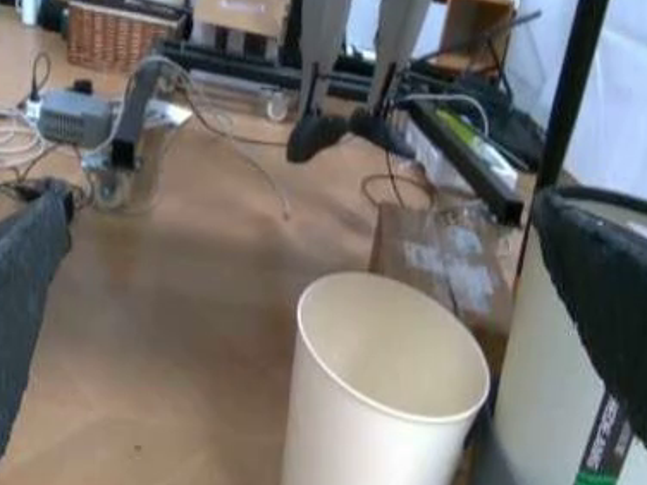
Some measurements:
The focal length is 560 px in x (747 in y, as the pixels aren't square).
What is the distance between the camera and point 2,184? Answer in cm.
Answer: Its depth is about 122.9 centimetres.
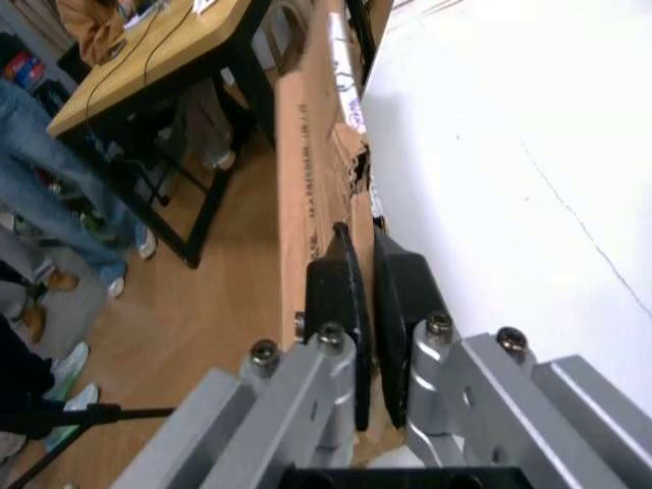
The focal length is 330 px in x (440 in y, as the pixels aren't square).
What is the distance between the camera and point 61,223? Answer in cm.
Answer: Its depth is about 169.0 centimetres.
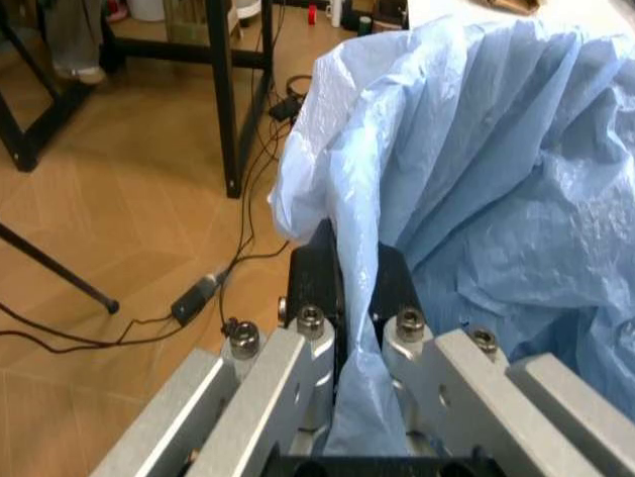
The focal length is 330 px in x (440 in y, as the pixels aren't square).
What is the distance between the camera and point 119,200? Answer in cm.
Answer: Its depth is about 127.8 centimetres.
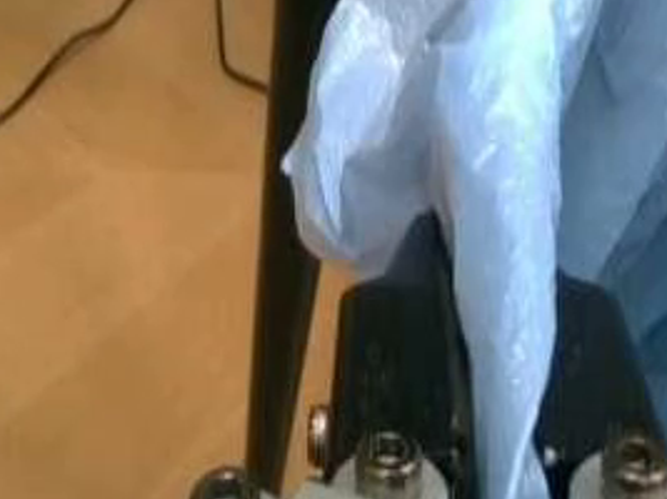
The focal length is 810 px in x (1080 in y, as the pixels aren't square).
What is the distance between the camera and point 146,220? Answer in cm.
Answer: Its depth is about 85.1 centimetres.
